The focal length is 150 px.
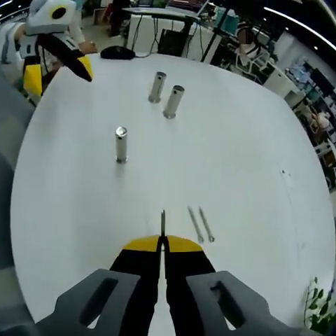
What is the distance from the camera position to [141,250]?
80 millimetres

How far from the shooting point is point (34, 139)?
0.591 feet

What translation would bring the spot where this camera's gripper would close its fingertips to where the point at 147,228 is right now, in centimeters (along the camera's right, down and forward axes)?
(-2.3, 1.3, 5.4)

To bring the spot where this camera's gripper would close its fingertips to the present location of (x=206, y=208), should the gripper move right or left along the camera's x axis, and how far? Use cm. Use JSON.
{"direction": "right", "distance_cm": 6.2}

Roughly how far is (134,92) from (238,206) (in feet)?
0.992

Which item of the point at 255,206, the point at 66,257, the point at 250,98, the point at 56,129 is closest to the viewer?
the point at 66,257

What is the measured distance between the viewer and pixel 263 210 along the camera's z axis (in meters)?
0.241

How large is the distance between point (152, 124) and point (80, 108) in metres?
0.147

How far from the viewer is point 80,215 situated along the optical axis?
0.161 m

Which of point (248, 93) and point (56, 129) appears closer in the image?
point (56, 129)

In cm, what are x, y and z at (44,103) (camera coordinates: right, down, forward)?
(-26.3, -14.2, 21.6)

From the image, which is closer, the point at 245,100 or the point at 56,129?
the point at 56,129

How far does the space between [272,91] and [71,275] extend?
11.886 ft

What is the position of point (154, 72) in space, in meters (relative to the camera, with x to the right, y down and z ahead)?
(-0.033, -0.257, 0.341)

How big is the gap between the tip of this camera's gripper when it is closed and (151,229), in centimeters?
6.0

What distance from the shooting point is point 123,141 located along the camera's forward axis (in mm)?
163

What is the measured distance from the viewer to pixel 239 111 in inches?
14.37

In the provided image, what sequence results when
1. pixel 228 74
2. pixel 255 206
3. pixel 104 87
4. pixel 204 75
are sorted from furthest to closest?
pixel 228 74 > pixel 204 75 > pixel 104 87 > pixel 255 206

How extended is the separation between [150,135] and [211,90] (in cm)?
26.8

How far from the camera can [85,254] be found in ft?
0.461

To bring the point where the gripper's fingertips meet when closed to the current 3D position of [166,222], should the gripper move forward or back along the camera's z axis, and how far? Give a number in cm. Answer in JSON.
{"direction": "forward", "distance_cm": 6.4}

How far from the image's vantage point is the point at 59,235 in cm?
13.9

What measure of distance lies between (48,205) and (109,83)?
0.280 metres

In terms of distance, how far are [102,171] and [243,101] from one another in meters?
0.459

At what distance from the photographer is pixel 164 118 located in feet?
0.884

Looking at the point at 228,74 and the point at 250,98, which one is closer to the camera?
the point at 250,98

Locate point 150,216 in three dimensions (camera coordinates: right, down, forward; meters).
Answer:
(-0.023, 0.063, 0.187)
